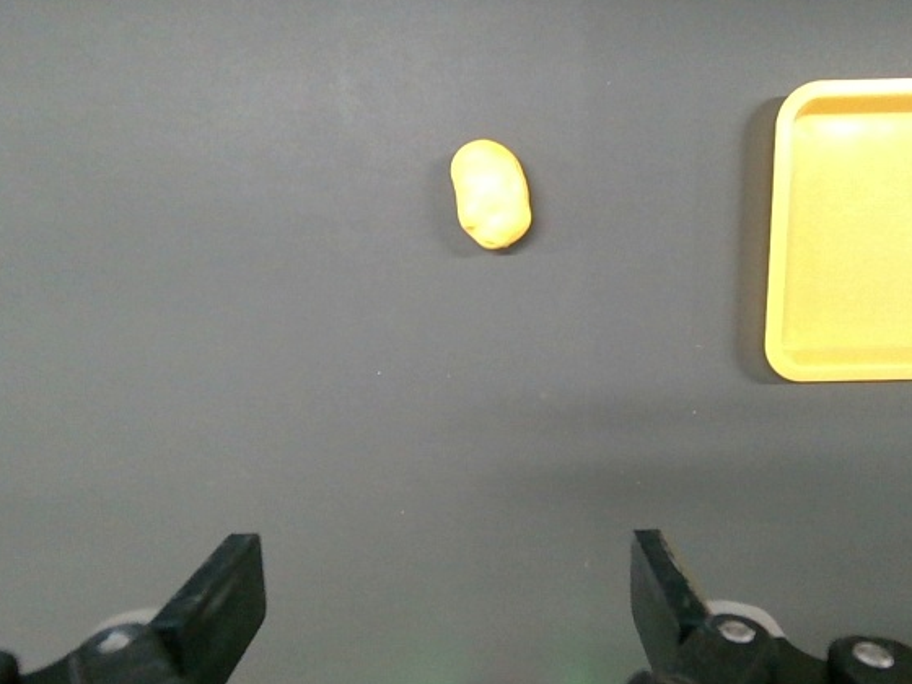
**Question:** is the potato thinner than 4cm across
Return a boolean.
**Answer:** False

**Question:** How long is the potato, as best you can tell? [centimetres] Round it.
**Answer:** 10cm.

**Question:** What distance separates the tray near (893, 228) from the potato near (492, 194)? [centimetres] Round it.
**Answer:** 37cm.

